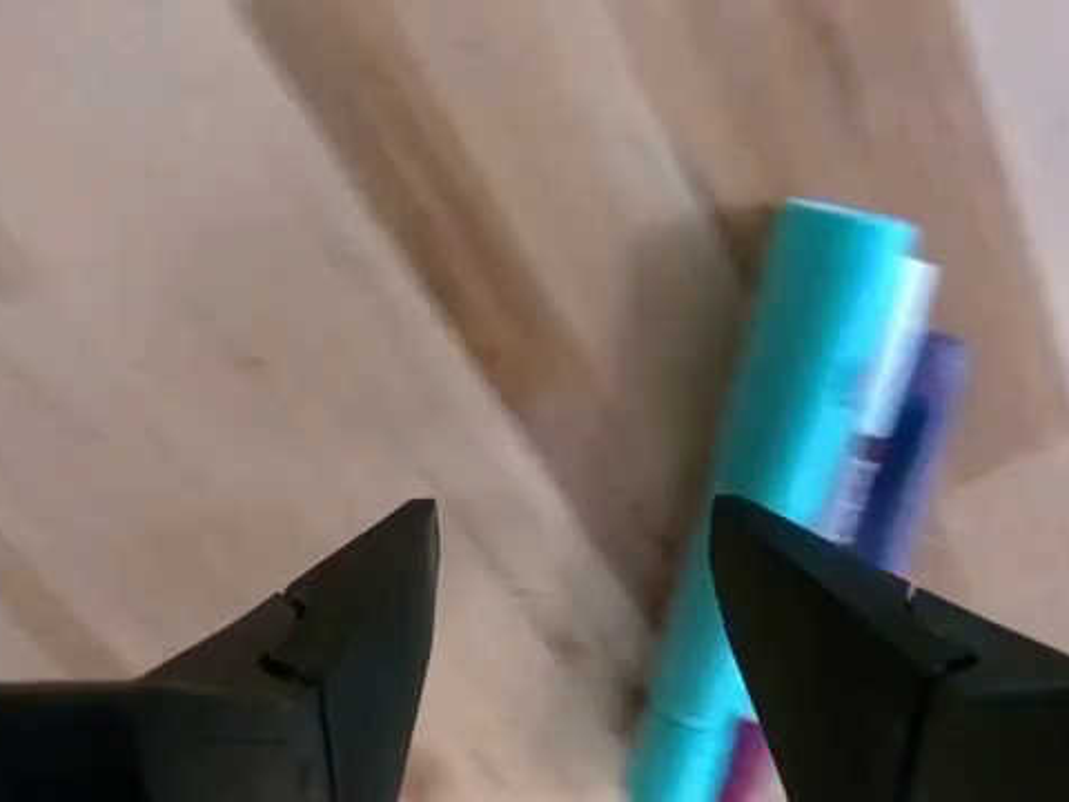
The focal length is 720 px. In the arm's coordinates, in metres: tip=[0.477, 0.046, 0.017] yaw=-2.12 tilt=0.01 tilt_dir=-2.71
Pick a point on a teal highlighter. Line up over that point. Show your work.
Teal highlighter: at (840, 248)
Where the gripper would land: (573, 465)
Error right in the image ≈ 0.037 m
Error up in the image ≈ 0.040 m
Image right, in the arm's axes = (cos(yaw), sin(yaw)) = (cos(-2.12), sin(-2.12)) = (-0.522, -0.853)
Image up, in the arm's axes = (-sin(yaw), cos(yaw)) = (0.853, -0.522)
Move = error right × image right + error up × image up = 0.037 × (-0.522, -0.853) + 0.040 × (0.853, -0.522) = (0.015, -0.052) m
New position = tip + move = (0.477, 0.046) + (0.015, -0.052) = (0.492, -0.006) m
Length of the move = √(0.015² + (-0.052)²) = 0.054 m
Lined up before the move (within 0.02 m)? 0.054 ≥ 0.02, so no
